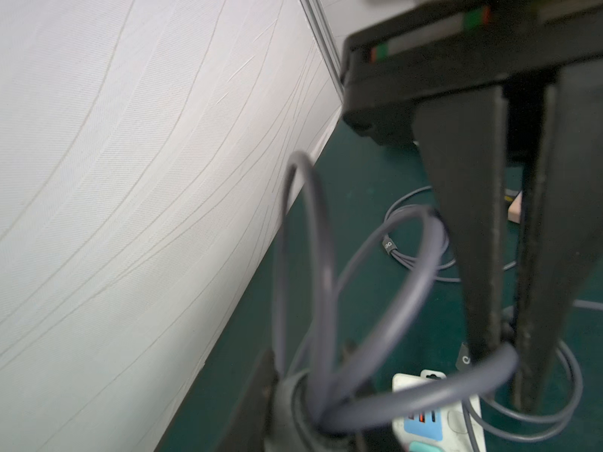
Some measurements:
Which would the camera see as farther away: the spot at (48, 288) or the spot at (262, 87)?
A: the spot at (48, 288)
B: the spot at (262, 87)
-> B
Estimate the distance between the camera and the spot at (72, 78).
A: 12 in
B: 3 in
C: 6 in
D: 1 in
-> A
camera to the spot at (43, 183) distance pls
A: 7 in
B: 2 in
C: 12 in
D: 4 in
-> C
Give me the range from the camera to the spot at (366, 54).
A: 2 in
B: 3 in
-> B
